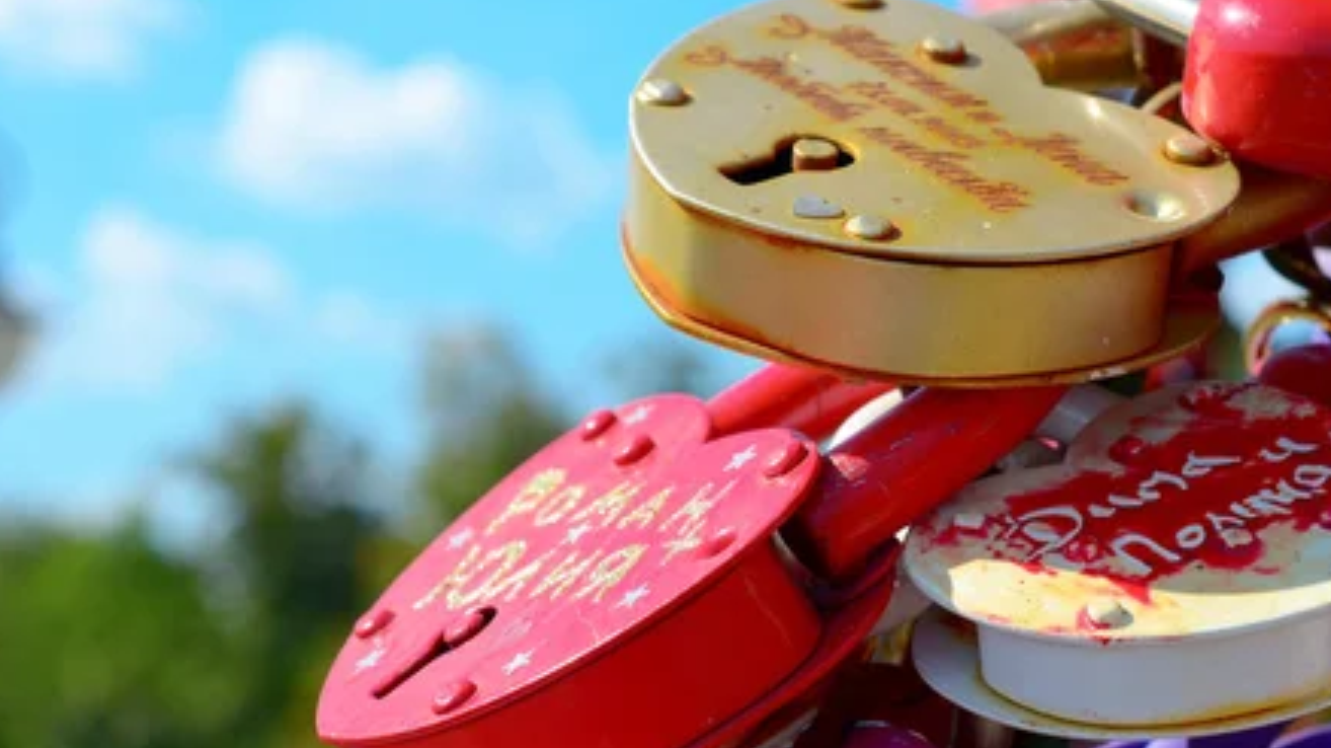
<question>How far back from the lens is the love lock located at (645,600)?</question>
<answer>Around 18.4 inches</answer>
<question>Compute the depth of the spot at pixel (983,661) in camera coordinates.</question>
<answer>Around 18.4 inches</answer>
<question>The gold heart-shaped padlock located at (928,202) — depth?</question>
<answer>Around 18.9 inches</answer>
<question>The spot at pixel (749,287) to the gold heart-shaped padlock located at (928,202), how far?</question>
<answer>Around 1.0 inches</answer>
<question>I'd like to know the distance between the spot at pixel (983,661) and the love lock located at (645,600).</question>
<answer>Around 1.6 inches</answer>
<question>How far back from the lens is the spot at pixel (439,722)?</question>
<answer>Around 18.5 inches</answer>
<question>I want to know how far the spot at pixel (749,287) is from the camera.</question>
<answer>Around 18.8 inches</answer>
<question>Would you say the spot at pixel (706,615) sits under 40 inches away from the camera?</question>
<answer>Yes</answer>
